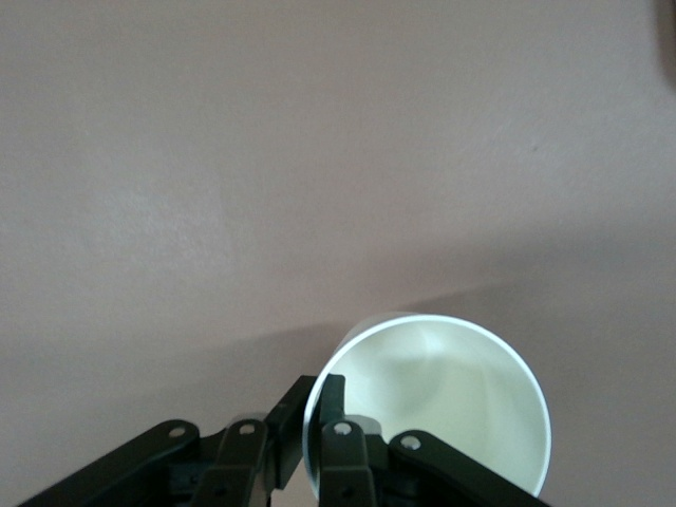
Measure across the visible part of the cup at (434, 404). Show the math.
True size: about 8.5 cm
Edge pixels: (307, 404), (545, 404)
Size in pixels = 545 - 307 = 238 px
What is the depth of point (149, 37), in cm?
25.2
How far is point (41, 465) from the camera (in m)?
0.263
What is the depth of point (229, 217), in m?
0.258
